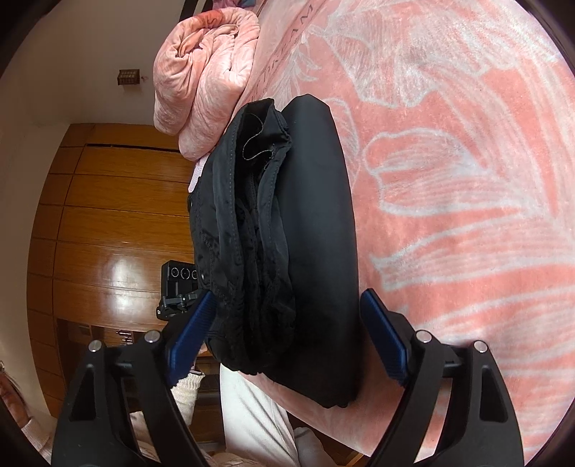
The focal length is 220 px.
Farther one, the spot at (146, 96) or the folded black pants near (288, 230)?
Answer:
spot at (146, 96)
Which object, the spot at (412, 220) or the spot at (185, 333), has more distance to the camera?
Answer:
spot at (412, 220)
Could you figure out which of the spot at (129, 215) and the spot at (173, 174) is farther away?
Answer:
spot at (173, 174)
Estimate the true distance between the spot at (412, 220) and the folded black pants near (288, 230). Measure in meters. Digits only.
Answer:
0.069
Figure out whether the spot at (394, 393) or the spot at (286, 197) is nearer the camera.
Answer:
spot at (394, 393)
